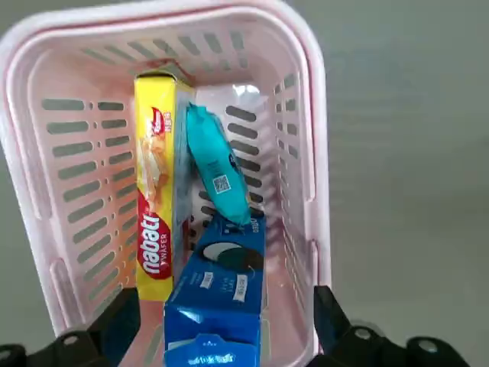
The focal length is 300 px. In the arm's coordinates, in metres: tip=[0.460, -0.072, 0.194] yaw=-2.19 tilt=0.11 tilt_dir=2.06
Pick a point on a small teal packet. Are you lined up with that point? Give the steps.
Small teal packet: pixel (223, 179)
Spot straight below the gripper: (244, 210)
Error right in the picture: about -0.020 m
Error up in the picture: about 0.031 m
Picture right, in the arm's axes = (cos(yaw), sin(yaw)) = (cos(-2.19), sin(-2.19)) = (-0.580, -0.814)
Picture up, in the arm's axes = (-sin(yaw), cos(yaw)) = (0.814, -0.580)
Move = error right * picture right + error up * picture up = -0.020 * (-0.580, -0.814) + 0.031 * (0.814, -0.580) = (0.037, -0.002) m
Target = tip + move = (0.460, -0.072) + (0.037, -0.002) = (0.497, -0.074) m
Distance to move = sqrt(0.037^2 + (-0.002)^2) = 0.037 m
Lined up (within 0.02 m)? 0.037 >= 0.02, so no
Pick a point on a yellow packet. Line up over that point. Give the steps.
Yellow packet: pixel (162, 97)
Spot straight below the gripper: (244, 210)
Error right in the picture: about -0.059 m
Error up in the picture: about 0.104 m
Picture right, in the arm's axes = (cos(yaw), sin(yaw)) = (cos(-2.19), sin(-2.19)) = (-0.580, -0.814)
Picture up, in the arm's axes = (-sin(yaw), cos(yaw)) = (0.814, -0.580)
Move = error right * picture right + error up * picture up = -0.059 * (-0.580, -0.814) + 0.104 * (0.814, -0.580) = (0.119, -0.012) m
Target = tip + move = (0.460, -0.072) + (0.119, -0.012) = (0.579, -0.084) m
Distance to move = sqrt(0.119^2 + (-0.012)^2) = 0.120 m
Lined up before moving (within 0.02 m)? 0.120 >= 0.02, so no
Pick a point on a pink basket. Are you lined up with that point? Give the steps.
Pink basket: pixel (250, 56)
Spot straight below the gripper: (244, 210)
Error right in the picture: about 0.007 m
Error up in the picture: about 0.138 m
Picture right, in the arm's axes = (cos(yaw), sin(yaw)) = (cos(-2.19), sin(-2.19)) = (-0.580, -0.814)
Picture up, in the arm's axes = (-sin(yaw), cos(yaw)) = (0.814, -0.580)
Move = error right * picture right + error up * picture up = 0.007 * (-0.580, -0.814) + 0.138 * (0.814, -0.580) = (0.108, -0.086) m
Target = tip + move = (0.460, -0.072) + (0.108, -0.086) = (0.568, -0.158) m
Distance to move = sqrt(0.108^2 + (-0.086)^2) = 0.138 m
Lined up (within 0.02 m)? 0.138 >= 0.02, so no
